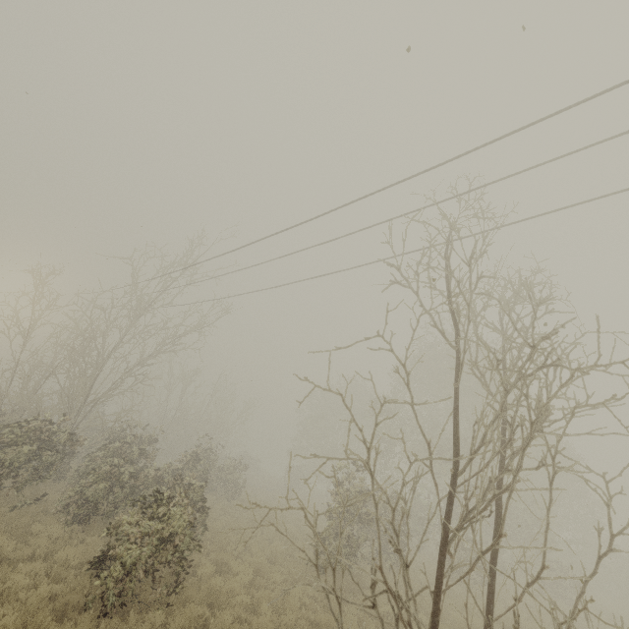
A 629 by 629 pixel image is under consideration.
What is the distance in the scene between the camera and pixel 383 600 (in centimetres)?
1106

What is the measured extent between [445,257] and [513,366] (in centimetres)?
305

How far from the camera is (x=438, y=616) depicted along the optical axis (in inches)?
163

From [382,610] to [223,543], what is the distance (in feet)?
20.0

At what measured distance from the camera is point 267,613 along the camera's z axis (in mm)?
8062

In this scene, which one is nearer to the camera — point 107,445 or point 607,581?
point 107,445

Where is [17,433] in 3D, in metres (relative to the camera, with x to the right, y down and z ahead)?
(-10.07, 4.04, 10.65)

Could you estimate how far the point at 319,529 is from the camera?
19.0 m

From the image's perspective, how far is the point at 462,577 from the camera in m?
4.08

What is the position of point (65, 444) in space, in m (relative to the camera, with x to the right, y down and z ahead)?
(-9.48, 4.95, 11.96)

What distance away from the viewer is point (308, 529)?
17.8 metres

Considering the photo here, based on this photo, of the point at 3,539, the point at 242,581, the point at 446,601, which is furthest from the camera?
the point at 446,601

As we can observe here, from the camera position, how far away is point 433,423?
26.4 meters

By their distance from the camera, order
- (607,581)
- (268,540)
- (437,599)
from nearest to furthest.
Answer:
(437,599) < (268,540) < (607,581)

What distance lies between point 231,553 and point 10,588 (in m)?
6.50

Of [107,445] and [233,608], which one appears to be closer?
[233,608]

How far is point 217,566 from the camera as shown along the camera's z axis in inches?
424

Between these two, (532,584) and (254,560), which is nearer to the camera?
(532,584)

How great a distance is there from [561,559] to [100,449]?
3451 centimetres

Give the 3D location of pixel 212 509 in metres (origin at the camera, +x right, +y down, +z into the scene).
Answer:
(-5.88, 11.28, 18.19)

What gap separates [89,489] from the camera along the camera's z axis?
1052 centimetres

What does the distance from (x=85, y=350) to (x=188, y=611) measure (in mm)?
14470
